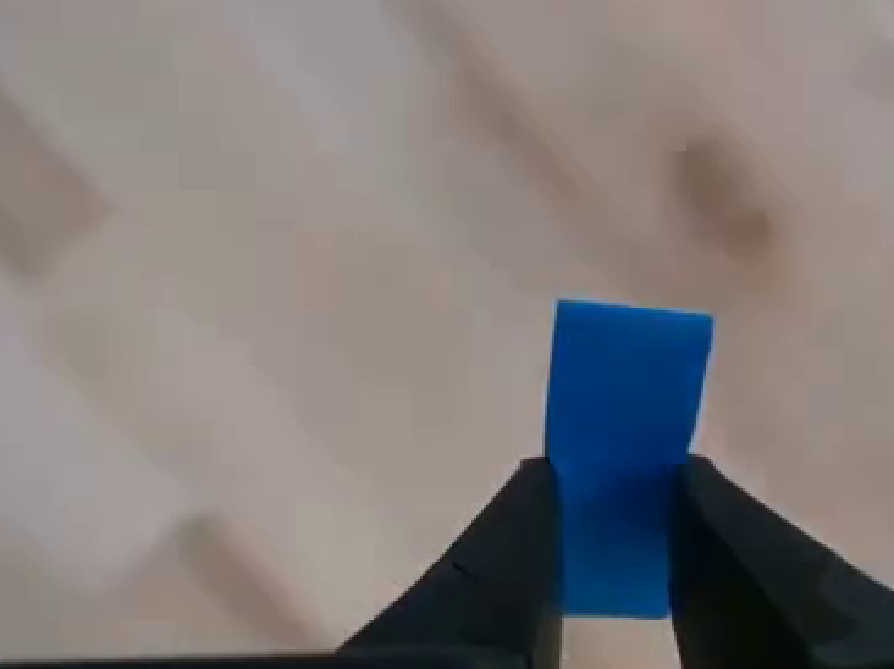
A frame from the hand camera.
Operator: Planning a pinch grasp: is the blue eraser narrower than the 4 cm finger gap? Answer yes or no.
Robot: Yes
